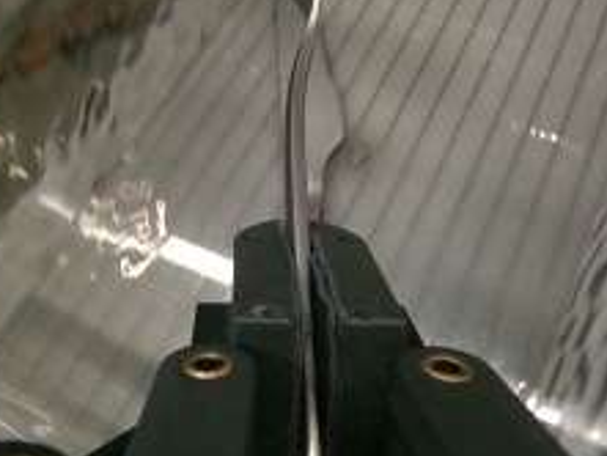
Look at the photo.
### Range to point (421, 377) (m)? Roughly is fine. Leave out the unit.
0.07

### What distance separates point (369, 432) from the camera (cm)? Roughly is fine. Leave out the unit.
8

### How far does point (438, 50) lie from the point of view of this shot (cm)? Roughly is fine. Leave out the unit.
23

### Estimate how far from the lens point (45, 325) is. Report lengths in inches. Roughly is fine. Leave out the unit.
7

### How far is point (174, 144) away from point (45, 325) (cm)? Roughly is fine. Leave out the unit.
7

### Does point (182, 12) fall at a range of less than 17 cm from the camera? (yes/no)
No.

